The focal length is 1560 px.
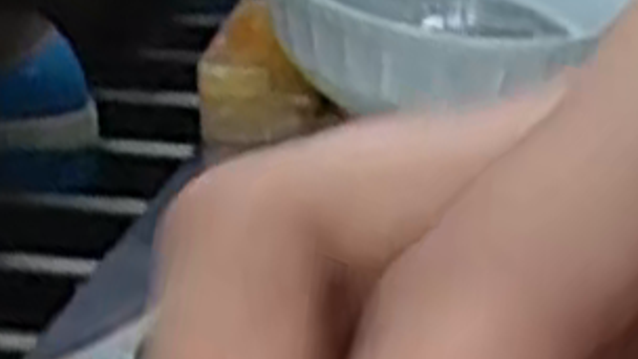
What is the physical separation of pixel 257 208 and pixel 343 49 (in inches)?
20.75

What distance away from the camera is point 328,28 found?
0.68m

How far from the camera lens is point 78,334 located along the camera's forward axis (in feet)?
1.98

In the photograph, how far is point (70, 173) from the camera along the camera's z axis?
0.82 metres

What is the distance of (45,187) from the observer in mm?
813

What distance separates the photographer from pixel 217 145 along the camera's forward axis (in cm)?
76.7

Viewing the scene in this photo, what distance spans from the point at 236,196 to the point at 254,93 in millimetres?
599

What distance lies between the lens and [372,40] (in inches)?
25.99

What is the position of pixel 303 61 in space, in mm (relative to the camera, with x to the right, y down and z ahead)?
(-7, -52, 700)

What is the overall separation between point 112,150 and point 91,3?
0.826 ft

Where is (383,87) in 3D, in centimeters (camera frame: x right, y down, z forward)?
(2.8, -4.0, 67.3)

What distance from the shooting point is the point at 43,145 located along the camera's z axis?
2.721 ft

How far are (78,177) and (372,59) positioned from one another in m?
0.22

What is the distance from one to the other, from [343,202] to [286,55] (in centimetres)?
56.8

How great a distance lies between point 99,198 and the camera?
0.80m

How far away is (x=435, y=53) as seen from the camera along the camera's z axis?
0.65 meters

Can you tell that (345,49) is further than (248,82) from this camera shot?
No

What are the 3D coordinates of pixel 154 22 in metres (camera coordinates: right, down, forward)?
(-0.109, -0.105, 1.063)

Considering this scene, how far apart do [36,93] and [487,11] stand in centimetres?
23.7
